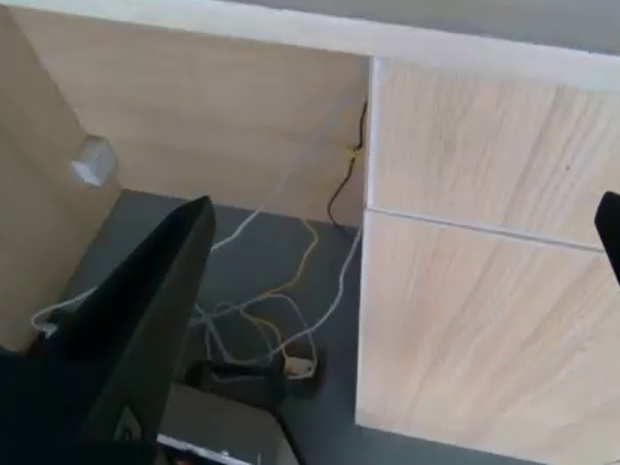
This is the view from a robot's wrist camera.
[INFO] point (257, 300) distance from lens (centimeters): 119
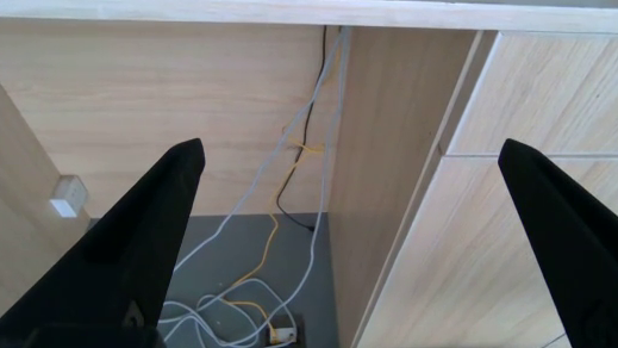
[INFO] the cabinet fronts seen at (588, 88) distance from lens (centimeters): 32
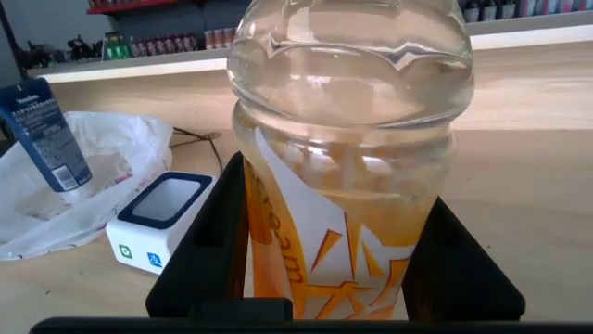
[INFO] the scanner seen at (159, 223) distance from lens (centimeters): 32
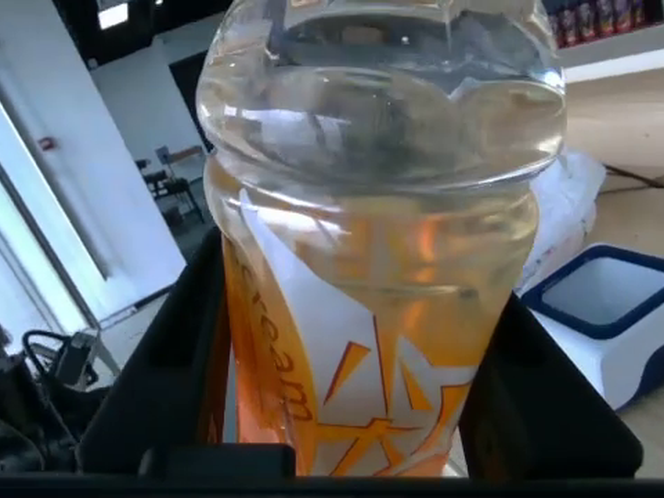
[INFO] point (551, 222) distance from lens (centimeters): 53
